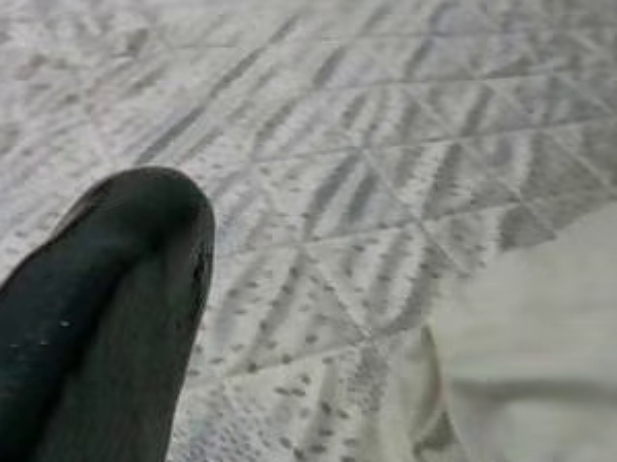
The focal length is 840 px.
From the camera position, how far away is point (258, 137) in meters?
0.698

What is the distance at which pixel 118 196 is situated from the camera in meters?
0.092

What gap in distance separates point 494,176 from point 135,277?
0.638m

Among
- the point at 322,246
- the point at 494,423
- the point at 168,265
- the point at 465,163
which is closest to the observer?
the point at 168,265

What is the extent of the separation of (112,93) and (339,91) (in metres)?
0.196

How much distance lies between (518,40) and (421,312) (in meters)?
0.469

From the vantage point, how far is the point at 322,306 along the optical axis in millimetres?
552

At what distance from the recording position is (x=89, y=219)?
86 mm

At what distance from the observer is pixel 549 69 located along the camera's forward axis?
2.831ft

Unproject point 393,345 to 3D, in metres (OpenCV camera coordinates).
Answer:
(0.054, 0.072, 0.531)

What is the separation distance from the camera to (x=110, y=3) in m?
0.860

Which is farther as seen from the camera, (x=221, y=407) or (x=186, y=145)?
(x=186, y=145)

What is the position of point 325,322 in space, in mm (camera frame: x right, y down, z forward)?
(12, 58, 540)

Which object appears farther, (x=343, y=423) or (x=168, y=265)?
(x=343, y=423)

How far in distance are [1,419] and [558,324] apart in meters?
0.351

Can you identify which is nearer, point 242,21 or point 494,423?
point 494,423

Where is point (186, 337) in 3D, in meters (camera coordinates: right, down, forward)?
(-0.014, 0.012, 0.102)

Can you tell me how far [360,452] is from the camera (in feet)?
1.534

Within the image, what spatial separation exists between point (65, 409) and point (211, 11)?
84.1 cm

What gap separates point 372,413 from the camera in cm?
48.9

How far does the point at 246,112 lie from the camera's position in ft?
2.377

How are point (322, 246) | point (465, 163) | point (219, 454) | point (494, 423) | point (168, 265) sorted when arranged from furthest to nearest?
point (465, 163) → point (322, 246) → point (219, 454) → point (494, 423) → point (168, 265)

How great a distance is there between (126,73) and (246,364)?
35.0cm
